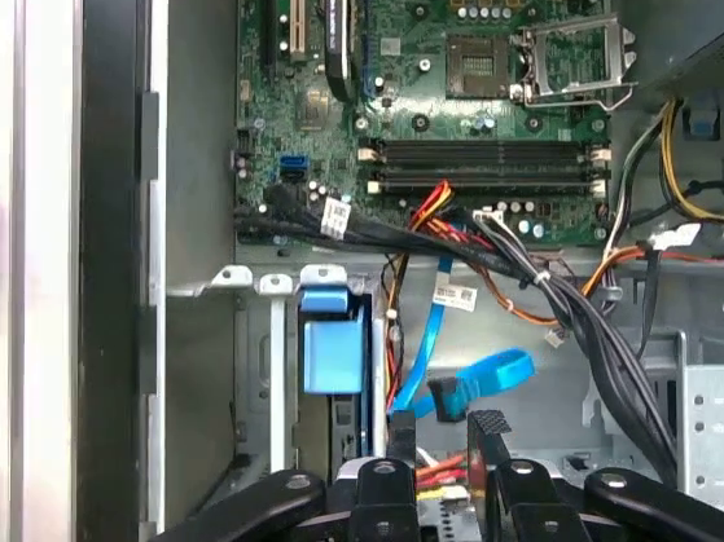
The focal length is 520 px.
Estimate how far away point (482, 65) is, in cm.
33.9
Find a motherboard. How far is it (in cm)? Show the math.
Location: (421, 53)
Edge pixels: (239, 78), (606, 85)
Span in pixels = sqrt((606 - 239)**2 + (85 - 78)**2) = 367 px
True span ~ 23.5 cm
Depth = focal length * true span / span in pixels = 520 * 23.5 / 367 = 33.3 cm
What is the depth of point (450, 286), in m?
0.293
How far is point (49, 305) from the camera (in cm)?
34.4
